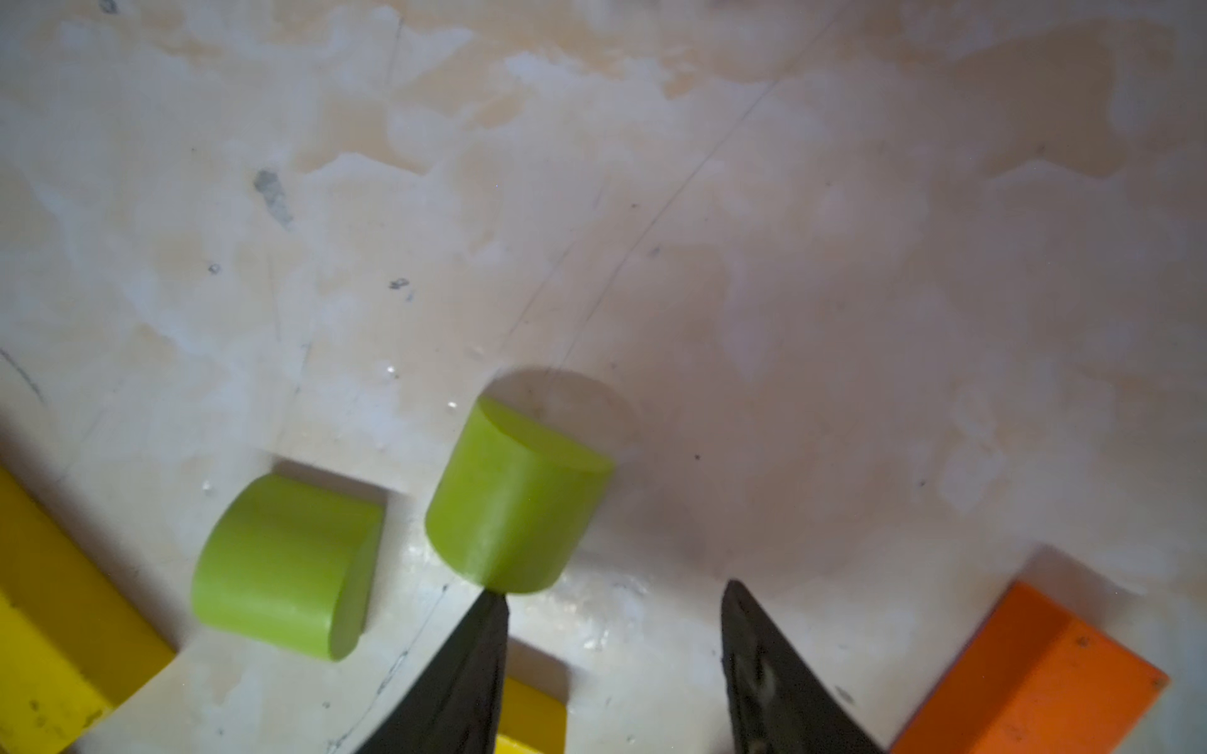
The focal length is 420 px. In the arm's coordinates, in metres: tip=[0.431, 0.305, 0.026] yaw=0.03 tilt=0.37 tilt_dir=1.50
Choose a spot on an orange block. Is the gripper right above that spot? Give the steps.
Orange block: at (1041, 687)
Going straight down, the gripper lands at: (603, 580)
Gap right in the picture ~ 0.102 m
Gap up in the picture ~ -0.019 m
Picture right, in the arm's axes = (cos(yaw), sin(yaw)) = (cos(0.03), sin(0.03)) = (1.000, 0.030)
Picture up, in the arm's axes = (-sin(yaw), cos(yaw)) = (-0.030, 1.000)
Move = gap right * picture right + gap up * picture up = 0.102 * (1.000, 0.030) + (-0.019) * (-0.030, 1.000) = (0.103, -0.016) m
Goal = tip + move = (0.431, 0.305) + (0.103, -0.016) = (0.534, 0.289) m
Distance to move = sqrt(0.103**2 + (-0.016)**2) = 0.104 m
Lined up (within 0.02 m)? 0.104 >= 0.02, so no
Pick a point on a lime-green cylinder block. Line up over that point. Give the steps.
Lime-green cylinder block: at (283, 579)
Going straight down, the gripper lands at: (603, 580)
Gap right in the picture ~ -0.069 m
Gap up in the picture ~ 0.010 m
Picture right, in the arm's axes = (cos(yaw), sin(yaw)) = (cos(0.03), sin(0.03)) = (1.000, 0.030)
Picture up, in the arm's axes = (-sin(yaw), cos(yaw)) = (-0.030, 1.000)
Move = gap right * picture right + gap up * picture up = -0.069 * (1.000, 0.030) + 0.010 * (-0.030, 1.000) = (-0.069, 0.008) m
Goal = tip + move = (0.431, 0.305) + (-0.069, 0.008) = (0.362, 0.313) m
Distance to move = sqrt((-0.069)**2 + 0.008**2) = 0.069 m
Already lined up (within 0.02 m)? 0.069 >= 0.02, so no
